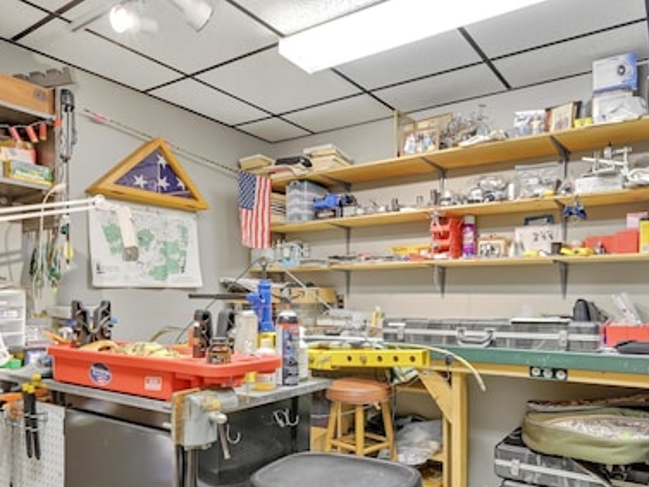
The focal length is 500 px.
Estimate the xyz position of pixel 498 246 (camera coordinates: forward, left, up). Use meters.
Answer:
(3.04, -1.08, -0.03)

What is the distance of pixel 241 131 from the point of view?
13.7 feet

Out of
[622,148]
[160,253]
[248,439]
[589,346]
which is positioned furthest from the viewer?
[160,253]

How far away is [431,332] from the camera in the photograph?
2.87 m

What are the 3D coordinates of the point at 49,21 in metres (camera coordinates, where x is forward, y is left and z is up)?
(2.60, 1.32, 1.05)

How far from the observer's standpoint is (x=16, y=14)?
2.54 m

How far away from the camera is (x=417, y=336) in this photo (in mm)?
2942

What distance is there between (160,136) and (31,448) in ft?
7.39

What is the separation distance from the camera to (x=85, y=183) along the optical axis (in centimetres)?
311

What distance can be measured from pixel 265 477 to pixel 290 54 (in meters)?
2.11

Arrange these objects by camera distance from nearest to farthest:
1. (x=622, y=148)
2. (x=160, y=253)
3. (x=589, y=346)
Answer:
(x=589, y=346)
(x=622, y=148)
(x=160, y=253)

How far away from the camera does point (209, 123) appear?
389 centimetres

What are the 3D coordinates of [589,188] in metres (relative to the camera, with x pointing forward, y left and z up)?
(2.62, -1.41, 0.28)

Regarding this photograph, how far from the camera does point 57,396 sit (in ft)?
5.97

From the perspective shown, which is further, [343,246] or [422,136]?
[343,246]

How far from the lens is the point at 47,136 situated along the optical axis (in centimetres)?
272

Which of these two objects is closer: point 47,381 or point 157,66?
point 47,381

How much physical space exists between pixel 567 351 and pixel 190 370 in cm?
186

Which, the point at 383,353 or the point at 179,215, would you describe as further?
the point at 179,215

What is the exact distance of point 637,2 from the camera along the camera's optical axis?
2.29 m

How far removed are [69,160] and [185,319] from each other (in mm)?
1280

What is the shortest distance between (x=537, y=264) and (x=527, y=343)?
2.22ft

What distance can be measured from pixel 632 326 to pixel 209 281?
9.17 feet
